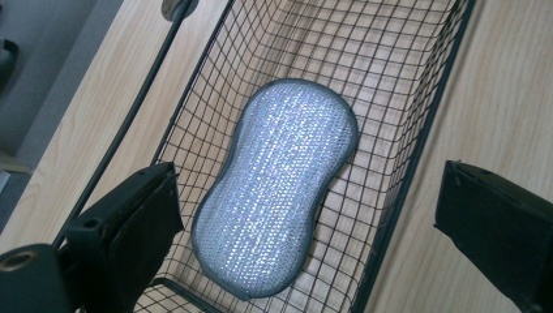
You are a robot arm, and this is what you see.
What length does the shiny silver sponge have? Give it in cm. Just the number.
17.2
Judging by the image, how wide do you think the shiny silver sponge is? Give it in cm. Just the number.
8.1
